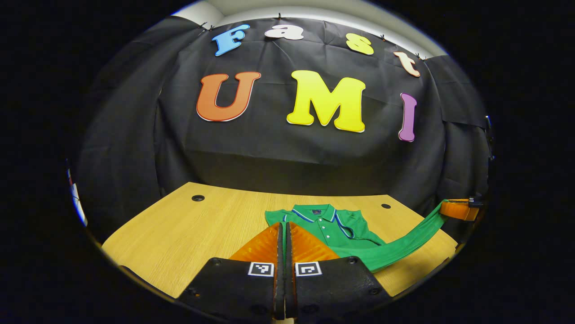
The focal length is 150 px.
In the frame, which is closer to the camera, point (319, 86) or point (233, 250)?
point (233, 250)

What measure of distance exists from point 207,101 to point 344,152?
657mm

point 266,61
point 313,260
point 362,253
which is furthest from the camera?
point 266,61

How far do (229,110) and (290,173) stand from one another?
0.398 m

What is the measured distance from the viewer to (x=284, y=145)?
562 millimetres

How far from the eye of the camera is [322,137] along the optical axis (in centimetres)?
55.6

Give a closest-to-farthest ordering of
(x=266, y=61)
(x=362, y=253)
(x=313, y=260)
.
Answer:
1. (x=313, y=260)
2. (x=362, y=253)
3. (x=266, y=61)

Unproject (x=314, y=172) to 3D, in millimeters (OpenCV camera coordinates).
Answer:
(115, 31, 590)

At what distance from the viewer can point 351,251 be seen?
256 millimetres

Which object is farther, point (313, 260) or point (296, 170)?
point (296, 170)

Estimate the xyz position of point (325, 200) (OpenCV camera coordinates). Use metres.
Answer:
(0.171, 0.170, 0.594)

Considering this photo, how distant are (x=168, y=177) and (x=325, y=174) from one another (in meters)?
0.793

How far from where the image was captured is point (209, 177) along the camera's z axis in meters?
0.593

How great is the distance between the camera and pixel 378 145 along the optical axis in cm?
55.3

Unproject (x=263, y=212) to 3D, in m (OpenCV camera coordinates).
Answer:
(-0.079, 0.178, 0.452)

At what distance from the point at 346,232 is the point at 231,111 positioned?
0.657 meters

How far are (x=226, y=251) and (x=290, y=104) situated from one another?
59.9 cm

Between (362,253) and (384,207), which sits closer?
(362,253)

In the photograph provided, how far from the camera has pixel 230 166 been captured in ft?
1.894

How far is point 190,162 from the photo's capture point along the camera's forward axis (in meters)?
0.565

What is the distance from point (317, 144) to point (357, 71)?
0.476 metres

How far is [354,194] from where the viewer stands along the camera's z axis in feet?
2.105

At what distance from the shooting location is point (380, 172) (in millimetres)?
599
